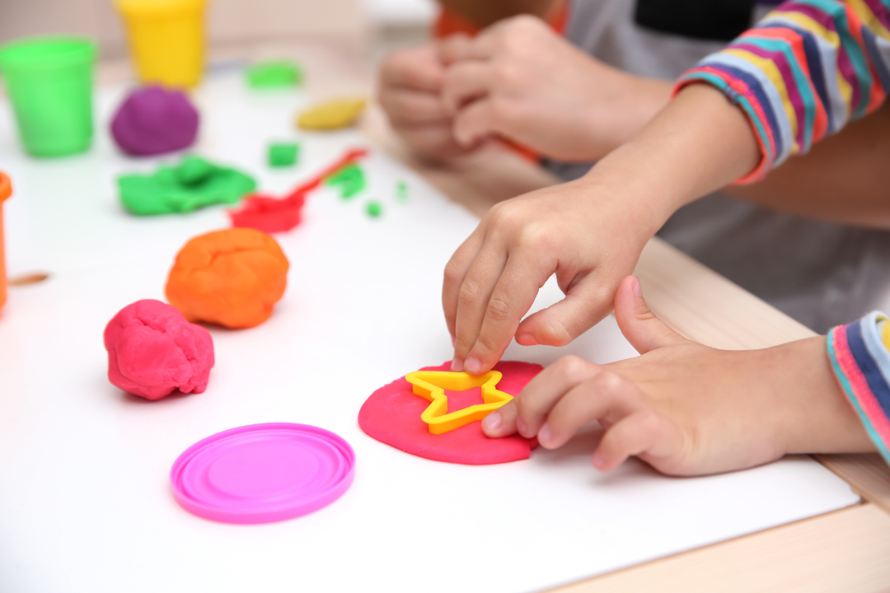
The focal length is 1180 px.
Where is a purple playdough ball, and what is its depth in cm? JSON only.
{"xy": [155, 122], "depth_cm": 70.1}
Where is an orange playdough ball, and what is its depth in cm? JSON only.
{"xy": [228, 277], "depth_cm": 49.2}
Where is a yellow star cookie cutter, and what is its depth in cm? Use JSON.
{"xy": [455, 383], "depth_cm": 46.0}
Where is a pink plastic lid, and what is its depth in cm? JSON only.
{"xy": [263, 472], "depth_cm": 41.4}
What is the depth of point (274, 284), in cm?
50.5
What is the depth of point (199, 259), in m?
0.500
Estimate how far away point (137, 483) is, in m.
0.413
